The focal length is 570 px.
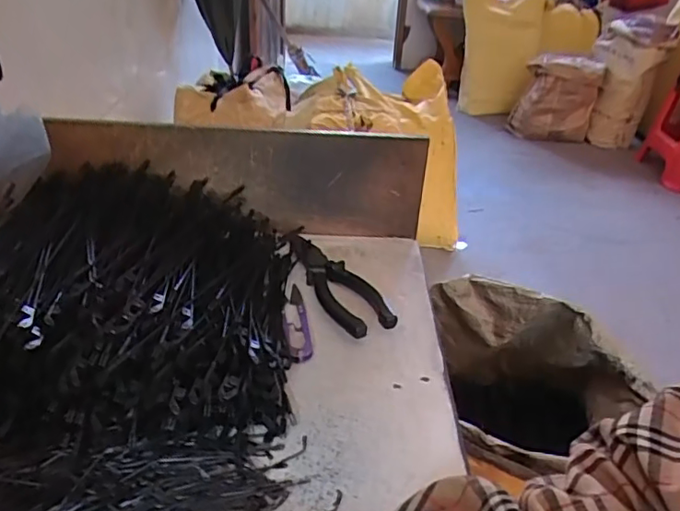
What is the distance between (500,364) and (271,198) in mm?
486

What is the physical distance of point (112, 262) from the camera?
0.446 metres

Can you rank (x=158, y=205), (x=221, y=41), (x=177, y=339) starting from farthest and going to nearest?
(x=221, y=41) > (x=158, y=205) > (x=177, y=339)

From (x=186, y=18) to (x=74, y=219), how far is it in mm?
2013

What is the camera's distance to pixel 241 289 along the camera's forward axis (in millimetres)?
469

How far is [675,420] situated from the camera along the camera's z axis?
0.931ft

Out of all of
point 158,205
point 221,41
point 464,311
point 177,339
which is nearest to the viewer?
point 177,339

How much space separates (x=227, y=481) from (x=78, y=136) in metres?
0.394

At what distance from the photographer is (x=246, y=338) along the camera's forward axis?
40.9 cm

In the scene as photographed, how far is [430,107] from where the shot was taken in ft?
7.153

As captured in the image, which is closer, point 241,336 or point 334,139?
point 241,336

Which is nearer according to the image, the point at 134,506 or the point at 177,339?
the point at 134,506

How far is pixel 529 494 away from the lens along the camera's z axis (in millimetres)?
270

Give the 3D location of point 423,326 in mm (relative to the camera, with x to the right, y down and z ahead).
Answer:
(72, 61, 488)

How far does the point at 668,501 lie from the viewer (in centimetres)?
25.3

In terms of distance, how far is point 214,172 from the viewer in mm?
591

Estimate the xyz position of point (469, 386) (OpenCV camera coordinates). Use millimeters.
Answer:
(203, 206, 894)

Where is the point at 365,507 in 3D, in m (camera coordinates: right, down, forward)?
(0.015, 0.153, 0.345)

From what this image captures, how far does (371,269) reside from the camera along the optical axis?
1.802 ft

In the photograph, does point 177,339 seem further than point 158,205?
No

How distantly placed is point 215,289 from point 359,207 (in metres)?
0.216

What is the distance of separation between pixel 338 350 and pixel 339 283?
86 mm
